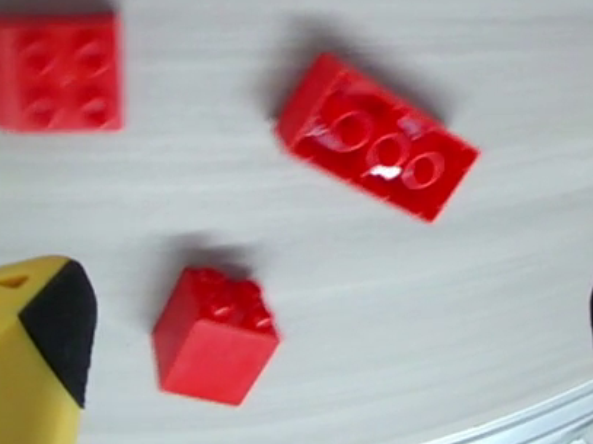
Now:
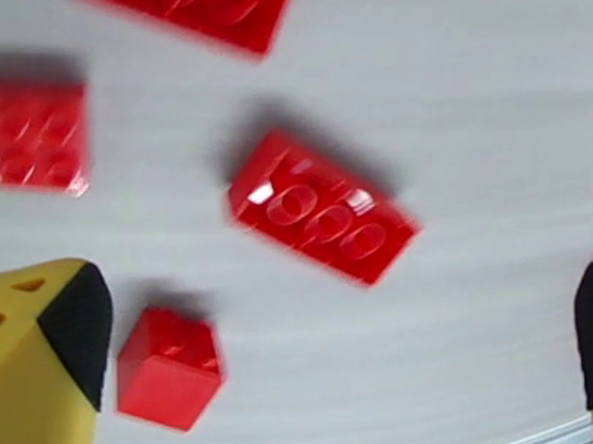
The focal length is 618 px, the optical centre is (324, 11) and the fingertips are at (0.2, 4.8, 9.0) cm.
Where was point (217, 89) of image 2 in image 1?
[266, 8]
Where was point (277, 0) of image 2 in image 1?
out of view
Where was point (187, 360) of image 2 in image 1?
[237, 321]
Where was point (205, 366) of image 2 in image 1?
[258, 326]
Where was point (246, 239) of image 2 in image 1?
[301, 175]
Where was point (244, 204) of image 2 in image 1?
[297, 136]
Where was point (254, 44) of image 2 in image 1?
out of view
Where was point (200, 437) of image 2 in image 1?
[252, 412]
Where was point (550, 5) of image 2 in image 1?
out of view
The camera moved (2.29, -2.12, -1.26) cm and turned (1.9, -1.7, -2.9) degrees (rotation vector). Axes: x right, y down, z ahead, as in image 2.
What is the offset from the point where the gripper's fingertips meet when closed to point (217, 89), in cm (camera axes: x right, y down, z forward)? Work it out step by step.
Same point in image 1: (266, 8)
Lens distortion: small
With the camera's turn undone = (266, 8) rotated by (-1.9, 1.7, 2.9) degrees = (284, 26)
Disparity in x = 284 − 217 = 67 px
Pixels from centre = 284 − 324 = -40 px
Depth = (focal length × move right − pixels from centre × move ahead) / disparity = (618 × 2.29 − (-40) × (-1.26)) / 67 = (1415.22 − 50.4) / 67 = 1364.82 / 67 = 20.4 cm
Right of the camera = (x − centre x) × depth / focal length = (217 − 324) × 20.4 / 618 = -3.5 cm
Down from the camera = (y − centre y) × depth / focal length = (89 − 11) × 20.4 / 618 = 2.6 cm
Offset = (right, down, depth) − fingertips = (-3.5, 2.6, 20.4) − (0.2, 4.8, 9.0) = (-3.7, -2.2, 11.4) cm
Would closing now pinch that exact spot? no
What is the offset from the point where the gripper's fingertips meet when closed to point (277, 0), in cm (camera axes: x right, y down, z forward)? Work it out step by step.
Same point in image 1: out of view, so can't triangulate
Depth ≈ 18.5 cm
Right of the camera = (x − centre x) × depth / focal length = (277 − 324) × 18.5 / 618 = -1.4 cm
Down from the camera = (y − centre y) × depth / focal length = (0 − 11) × 18.5 / 618 = -0.3 cm
Offset = (right, down, depth) − fingertips = (-1.4, -0.3, 18.5) − (0.2, 4.8, 9.0) = (-1.6, -5.1, 9.5) cm
Would closing now pinch that exact spot? no
